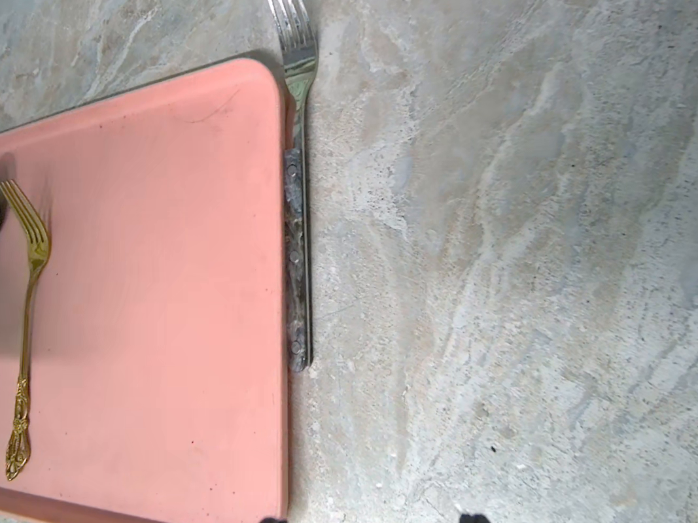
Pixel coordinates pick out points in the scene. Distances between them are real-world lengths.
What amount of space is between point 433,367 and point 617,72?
15.2cm

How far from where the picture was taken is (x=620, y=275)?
0.613 feet

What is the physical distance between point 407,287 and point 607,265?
0.300 feet

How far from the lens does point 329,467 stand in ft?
0.84

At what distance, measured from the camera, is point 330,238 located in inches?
9.59

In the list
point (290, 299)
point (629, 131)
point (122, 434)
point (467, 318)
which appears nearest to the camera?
point (629, 131)

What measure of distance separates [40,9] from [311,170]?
277mm

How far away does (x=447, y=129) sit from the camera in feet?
0.69

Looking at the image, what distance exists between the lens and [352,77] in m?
0.23

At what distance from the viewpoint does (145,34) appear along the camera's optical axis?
0.29 metres

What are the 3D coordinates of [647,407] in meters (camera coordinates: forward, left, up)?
(0.187, -0.126, -0.056)

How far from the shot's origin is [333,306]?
0.807ft

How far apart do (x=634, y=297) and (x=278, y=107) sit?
0.20m

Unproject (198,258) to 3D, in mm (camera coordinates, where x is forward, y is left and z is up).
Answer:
(279, 93, 3)

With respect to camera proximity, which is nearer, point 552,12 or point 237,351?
point 552,12

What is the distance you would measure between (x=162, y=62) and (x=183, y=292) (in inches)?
5.62

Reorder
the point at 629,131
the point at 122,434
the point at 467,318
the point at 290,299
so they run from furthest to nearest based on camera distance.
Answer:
1. the point at 122,434
2. the point at 290,299
3. the point at 467,318
4. the point at 629,131

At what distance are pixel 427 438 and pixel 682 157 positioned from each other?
6.53 inches

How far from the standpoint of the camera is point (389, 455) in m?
0.24

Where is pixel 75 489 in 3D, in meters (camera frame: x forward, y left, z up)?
(0.345, 0.198, -0.152)

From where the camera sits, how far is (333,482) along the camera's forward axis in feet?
0.84

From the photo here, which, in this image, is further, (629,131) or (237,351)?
(237,351)
